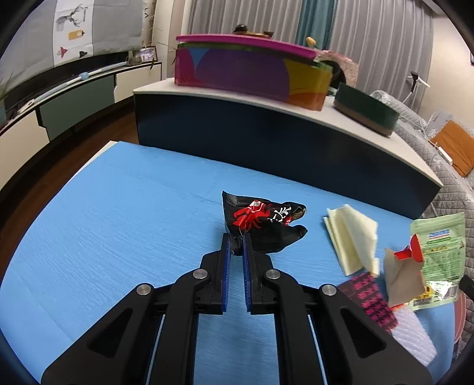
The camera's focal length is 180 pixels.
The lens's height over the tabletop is 15 cm.
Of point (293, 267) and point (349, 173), point (293, 267) is lower.
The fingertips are 4 cm off the tabletop.
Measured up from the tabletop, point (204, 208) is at 0 cm.
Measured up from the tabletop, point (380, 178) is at 5 cm.
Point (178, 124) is 5 cm above the tabletop.
